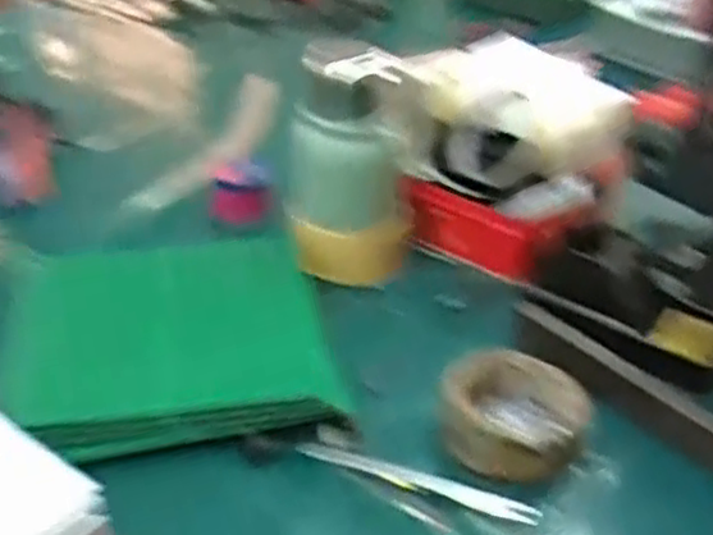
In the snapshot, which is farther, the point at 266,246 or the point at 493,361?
the point at 266,246

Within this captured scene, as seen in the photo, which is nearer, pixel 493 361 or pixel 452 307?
pixel 493 361

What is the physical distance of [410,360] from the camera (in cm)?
67.4

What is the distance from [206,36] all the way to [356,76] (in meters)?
0.573

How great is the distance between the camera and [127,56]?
3.822 ft

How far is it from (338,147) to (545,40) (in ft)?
2.613

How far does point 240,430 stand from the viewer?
22.46 inches

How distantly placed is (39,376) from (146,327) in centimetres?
7.7

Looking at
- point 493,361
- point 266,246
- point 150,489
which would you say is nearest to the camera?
point 150,489

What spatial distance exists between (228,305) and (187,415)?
87mm

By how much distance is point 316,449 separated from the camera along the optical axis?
0.579 metres

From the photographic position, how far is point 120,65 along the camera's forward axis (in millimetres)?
1161

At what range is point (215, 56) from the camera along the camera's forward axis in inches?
47.46

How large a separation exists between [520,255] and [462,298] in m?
0.061

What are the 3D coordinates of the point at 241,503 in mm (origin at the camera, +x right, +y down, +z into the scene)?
(-67, 138, 529)

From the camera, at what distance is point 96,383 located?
591 millimetres

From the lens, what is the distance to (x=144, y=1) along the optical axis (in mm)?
1385

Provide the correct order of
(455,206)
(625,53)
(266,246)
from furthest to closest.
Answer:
(625,53)
(455,206)
(266,246)

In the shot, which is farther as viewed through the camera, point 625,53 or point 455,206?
point 625,53

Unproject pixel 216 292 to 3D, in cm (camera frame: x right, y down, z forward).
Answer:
(-9.8, 1.8, 63.6)

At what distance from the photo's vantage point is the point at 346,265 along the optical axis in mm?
731

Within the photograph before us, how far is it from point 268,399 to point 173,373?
0.219 feet

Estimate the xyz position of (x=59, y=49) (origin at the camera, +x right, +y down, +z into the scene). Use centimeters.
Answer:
(-38.0, -28.0, 115.4)
